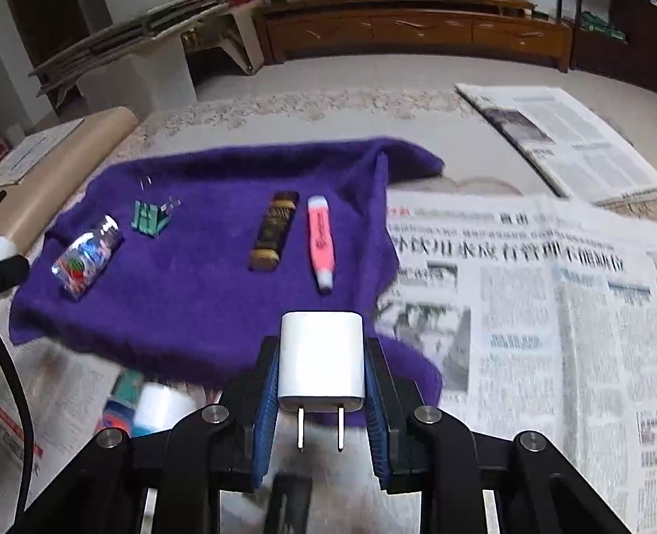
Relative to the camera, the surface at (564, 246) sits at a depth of 228 mm.
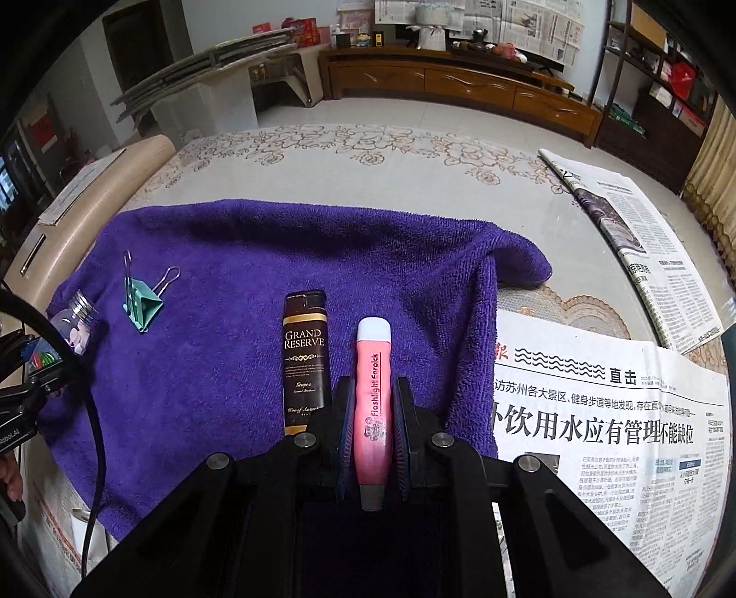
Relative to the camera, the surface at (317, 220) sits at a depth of 152 mm.
